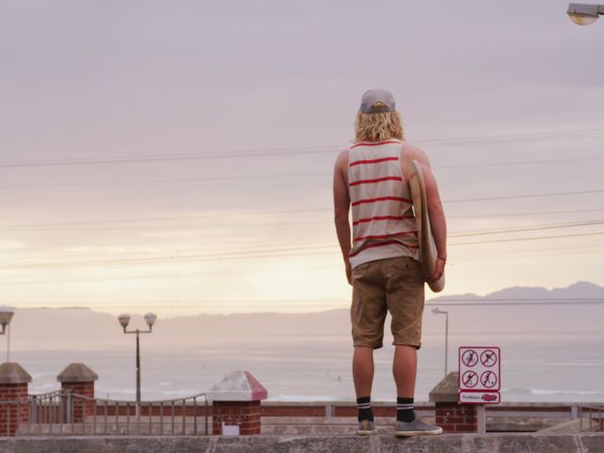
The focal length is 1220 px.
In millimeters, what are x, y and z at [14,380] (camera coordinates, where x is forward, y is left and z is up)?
(28640, 6626, -3557)

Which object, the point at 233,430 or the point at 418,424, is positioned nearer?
the point at 418,424

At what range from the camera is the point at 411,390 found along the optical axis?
6988 millimetres

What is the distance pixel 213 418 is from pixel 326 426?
9348 mm

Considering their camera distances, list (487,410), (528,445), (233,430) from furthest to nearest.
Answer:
(487,410) > (233,430) > (528,445)

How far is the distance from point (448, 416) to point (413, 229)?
13024mm

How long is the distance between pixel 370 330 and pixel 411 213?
740mm

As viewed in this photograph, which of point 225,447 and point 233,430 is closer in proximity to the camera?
point 225,447

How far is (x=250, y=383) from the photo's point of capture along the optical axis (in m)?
18.9

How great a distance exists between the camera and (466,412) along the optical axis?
19.8m

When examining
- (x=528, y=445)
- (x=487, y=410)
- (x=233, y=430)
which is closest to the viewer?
(x=528, y=445)

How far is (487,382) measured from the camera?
10658mm

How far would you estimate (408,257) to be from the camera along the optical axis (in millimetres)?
7109

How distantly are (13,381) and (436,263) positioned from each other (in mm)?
23057

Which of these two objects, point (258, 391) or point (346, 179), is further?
point (258, 391)

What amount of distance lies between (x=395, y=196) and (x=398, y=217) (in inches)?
4.9

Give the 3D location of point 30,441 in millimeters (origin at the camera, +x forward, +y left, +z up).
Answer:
(6806, 1488, -1181)

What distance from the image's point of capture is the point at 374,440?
6689mm

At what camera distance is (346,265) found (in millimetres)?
7380

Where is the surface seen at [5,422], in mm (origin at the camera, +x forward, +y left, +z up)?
(29606, 7061, -4678)

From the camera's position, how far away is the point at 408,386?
7.06 m

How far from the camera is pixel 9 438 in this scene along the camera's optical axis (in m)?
6.91

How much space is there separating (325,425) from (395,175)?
73.4 ft
